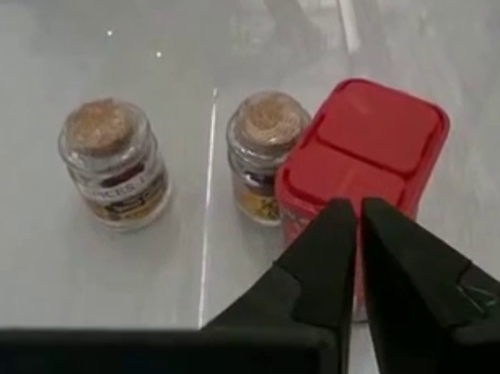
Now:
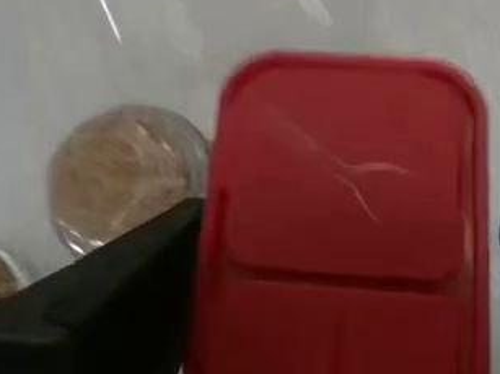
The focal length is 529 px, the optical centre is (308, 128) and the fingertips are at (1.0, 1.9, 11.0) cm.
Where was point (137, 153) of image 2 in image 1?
[283, 109]
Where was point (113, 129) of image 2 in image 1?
[276, 97]
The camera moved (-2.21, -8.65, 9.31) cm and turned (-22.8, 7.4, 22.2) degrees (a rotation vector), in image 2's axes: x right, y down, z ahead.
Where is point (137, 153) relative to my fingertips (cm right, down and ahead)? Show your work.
Same point in image 1: (283, 109)
Lens distortion: small
Without the rotation = (283, 109) rotated by (22.8, -7.4, -22.2) degrees = (159, -87)
Disparity in y = -87 - 153 = -240 px
Pixels from centre = -87 - 128 = -215 px
Depth = (focal length * move down - pixels from centre * move ahead) / disparity = (529 * (-8.65) - (-215) * 9.31) / (-240) = (-4575.85 - (-2001.65)) / (-240) = -2574.2 / (-240) = 10.7 cm
Right of the camera = (x - centre x) * depth / focal length = (137 - 308) * 10.7 / 529 = -3.5 cm
Down from the camera = (y - centre y) * depth / focal length = (153 - 128) * 10.7 / 529 = 0.5 cm
From the fingertips = (right, down, depth) - fingertips = (-3.5, 0.5, 10.7) - (1.0, 1.9, 11.0) = (-4.5, -1.4, -0.3) cm
If I closed now, would that point be between the fingertips? maybe
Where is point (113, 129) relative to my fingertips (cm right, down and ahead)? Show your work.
Same point in image 1: (276, 97)
Lens distortion: small
Without the rotation = (276, 97) rotated by (22.8, -7.4, -22.2) degrees = (146, -97)
Disparity in y = -97 - 129 = -226 px
Pixels from centre = -97 - 128 = -225 px
Depth = (focal length * move down - pixels from centre * move ahead) / disparity = (529 * (-8.65) - (-225) * 9.31) / (-226) = (-4575.85 - (-2094.75)) / (-226) = -2481.1 / (-226) = 11.0 cm
Right of the camera = (x - centre x) * depth / focal length = (113 - 308) * 11.0 / 529 = -4.1 cm
Down from the camera = (y - centre y) * depth / focal length = (129 - 128) * 11.0 / 529 = 0.0 cm
From the fingertips = (right, down, depth) - fingertips = (-4.1, 0.0, 11.0) - (1.0, 1.9, 11.0) = (-5.1, -1.9, 0.0) cm
If I closed now, would that point be between the fingertips? no
